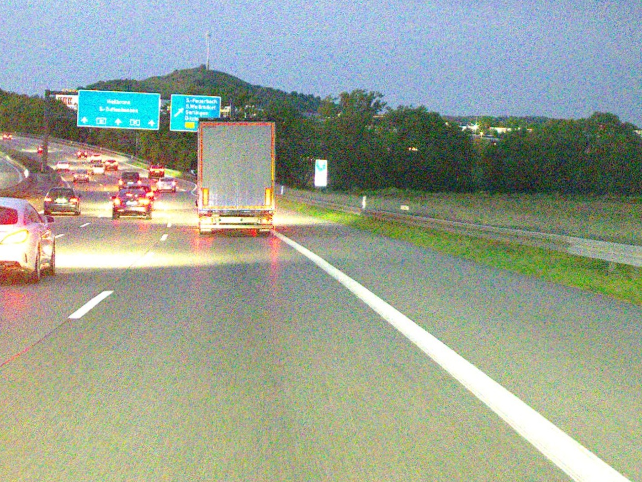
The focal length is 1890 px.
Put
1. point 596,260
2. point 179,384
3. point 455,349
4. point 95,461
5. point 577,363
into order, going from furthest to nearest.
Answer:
point 596,260 → point 455,349 → point 577,363 → point 179,384 → point 95,461

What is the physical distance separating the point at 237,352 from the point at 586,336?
431 cm

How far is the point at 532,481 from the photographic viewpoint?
32.8 feet

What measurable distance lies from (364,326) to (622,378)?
19.4 feet

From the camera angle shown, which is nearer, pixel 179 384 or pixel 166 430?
pixel 166 430

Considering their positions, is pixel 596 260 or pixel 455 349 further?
pixel 596 260

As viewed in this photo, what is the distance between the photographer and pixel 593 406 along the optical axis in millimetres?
13610

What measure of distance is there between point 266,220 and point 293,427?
4946 cm

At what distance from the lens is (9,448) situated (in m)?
11.0

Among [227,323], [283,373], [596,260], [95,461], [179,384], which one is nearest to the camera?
[95,461]

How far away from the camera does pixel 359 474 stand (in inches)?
398

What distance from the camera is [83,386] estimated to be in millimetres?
14571

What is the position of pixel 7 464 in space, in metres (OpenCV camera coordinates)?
(-1.73, 1.22, 10.43)

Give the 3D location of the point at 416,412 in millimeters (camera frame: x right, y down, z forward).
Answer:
(661, 1176, 13092)

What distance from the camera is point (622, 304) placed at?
25.5m

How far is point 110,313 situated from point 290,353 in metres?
5.97

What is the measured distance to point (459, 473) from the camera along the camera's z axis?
10.3 m

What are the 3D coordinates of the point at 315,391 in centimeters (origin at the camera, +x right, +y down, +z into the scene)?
(-4, 113, 1438)

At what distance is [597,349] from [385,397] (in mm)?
4984

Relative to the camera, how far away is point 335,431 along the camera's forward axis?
39.8 ft

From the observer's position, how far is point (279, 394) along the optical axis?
1412cm

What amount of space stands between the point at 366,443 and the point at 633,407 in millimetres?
2887

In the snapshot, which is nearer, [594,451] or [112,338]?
[594,451]
